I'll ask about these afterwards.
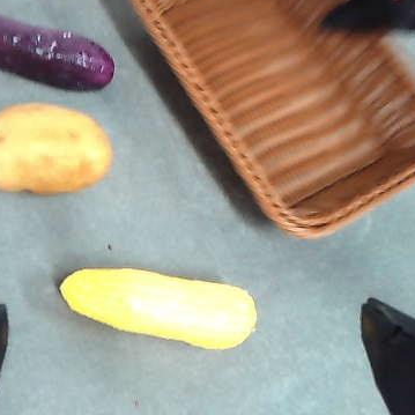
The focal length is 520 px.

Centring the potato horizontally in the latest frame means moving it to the right.
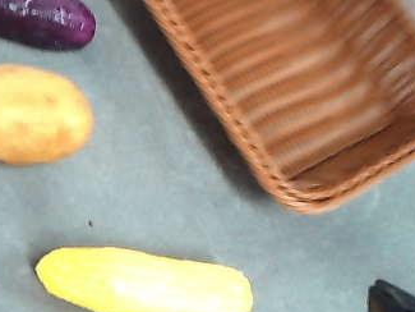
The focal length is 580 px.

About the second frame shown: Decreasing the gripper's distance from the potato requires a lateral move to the left.
